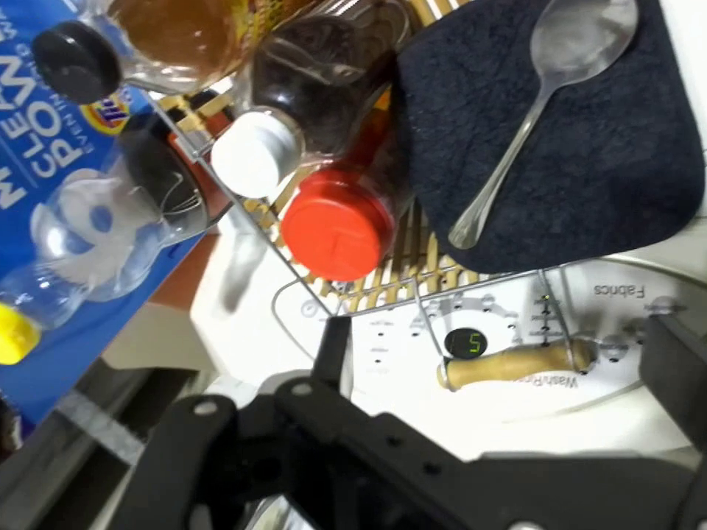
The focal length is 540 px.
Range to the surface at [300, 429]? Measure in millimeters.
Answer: 106 millimeters, roughly.
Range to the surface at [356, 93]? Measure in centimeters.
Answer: 27.4 centimeters, roughly.
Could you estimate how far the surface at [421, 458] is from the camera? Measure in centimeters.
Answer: 8.6 centimeters from the camera.
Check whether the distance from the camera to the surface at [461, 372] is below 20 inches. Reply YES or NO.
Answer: YES
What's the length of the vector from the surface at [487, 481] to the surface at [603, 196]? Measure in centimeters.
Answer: 24.2 centimeters or so.
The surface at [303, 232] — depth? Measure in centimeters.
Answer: Roughly 30.0 centimeters from the viewpoint.
